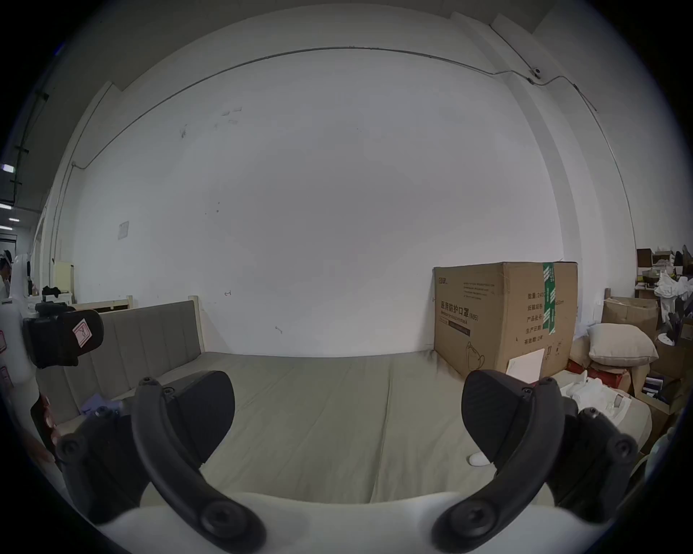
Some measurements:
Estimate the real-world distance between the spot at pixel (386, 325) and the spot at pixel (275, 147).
1361 millimeters

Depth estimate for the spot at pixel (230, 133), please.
1159 millimeters

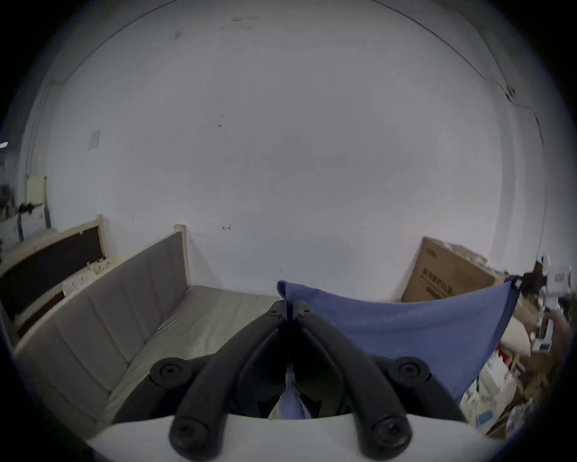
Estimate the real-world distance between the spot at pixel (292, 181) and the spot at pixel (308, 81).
578 millimeters

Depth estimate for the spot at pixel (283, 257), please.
944 millimeters

